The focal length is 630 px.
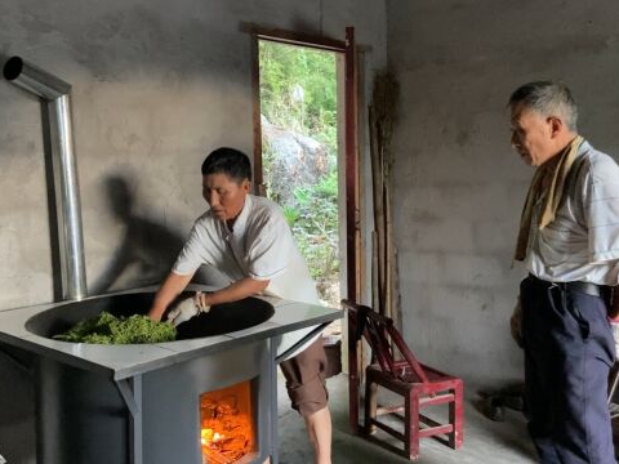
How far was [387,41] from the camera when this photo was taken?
13.1ft

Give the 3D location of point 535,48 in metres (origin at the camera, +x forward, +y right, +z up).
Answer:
(3.35, 1.19, 0.97)

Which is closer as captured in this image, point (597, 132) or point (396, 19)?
point (597, 132)

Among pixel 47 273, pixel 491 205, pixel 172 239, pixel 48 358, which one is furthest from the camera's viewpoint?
pixel 491 205

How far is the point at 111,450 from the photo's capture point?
1.71 meters

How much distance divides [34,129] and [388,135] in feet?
7.32

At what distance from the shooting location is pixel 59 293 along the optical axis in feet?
8.17

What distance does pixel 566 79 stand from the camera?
128 inches

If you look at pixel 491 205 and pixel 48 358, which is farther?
pixel 491 205

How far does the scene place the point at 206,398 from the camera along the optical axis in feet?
6.81

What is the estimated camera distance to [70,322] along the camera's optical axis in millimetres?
2313

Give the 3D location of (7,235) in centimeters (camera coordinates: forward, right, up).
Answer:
(235, -113, -1)

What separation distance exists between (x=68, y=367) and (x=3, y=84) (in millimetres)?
1166

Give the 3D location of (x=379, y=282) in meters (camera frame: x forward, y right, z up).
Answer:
(3.99, 0.44, -0.32)

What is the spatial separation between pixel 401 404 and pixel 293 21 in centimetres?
219

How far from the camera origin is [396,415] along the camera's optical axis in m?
3.40

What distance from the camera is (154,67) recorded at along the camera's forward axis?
2.77m

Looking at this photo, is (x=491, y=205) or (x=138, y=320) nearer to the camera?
(x=138, y=320)

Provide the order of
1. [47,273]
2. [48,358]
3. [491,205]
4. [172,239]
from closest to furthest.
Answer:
[48,358], [47,273], [172,239], [491,205]

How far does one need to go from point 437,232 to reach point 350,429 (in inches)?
51.6

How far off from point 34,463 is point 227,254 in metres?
1.12

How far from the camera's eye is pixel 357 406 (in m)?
3.13

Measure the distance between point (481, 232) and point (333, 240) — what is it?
2.86 metres
